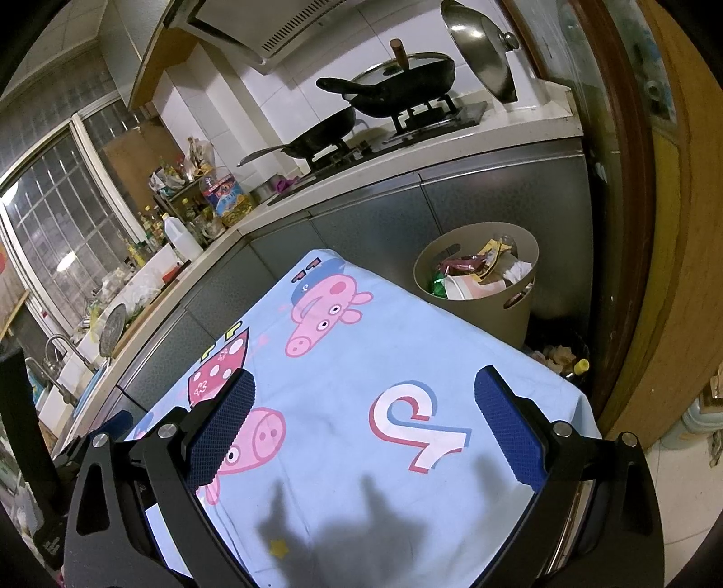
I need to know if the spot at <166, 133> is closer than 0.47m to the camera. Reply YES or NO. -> NO
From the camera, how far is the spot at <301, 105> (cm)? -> Close to 104.0cm.
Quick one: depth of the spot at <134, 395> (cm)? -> Close to 64.1cm.
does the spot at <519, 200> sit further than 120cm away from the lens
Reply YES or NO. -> NO
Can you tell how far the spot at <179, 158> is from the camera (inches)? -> It's 45.3in away.
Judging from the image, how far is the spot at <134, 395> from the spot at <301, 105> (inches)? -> It comes to 53.3in.
